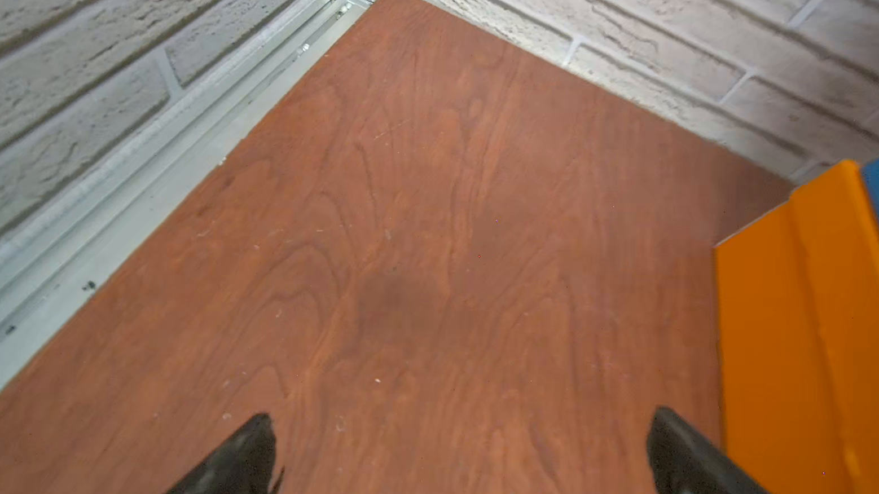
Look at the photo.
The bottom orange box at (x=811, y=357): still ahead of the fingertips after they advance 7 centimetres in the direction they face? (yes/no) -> Yes
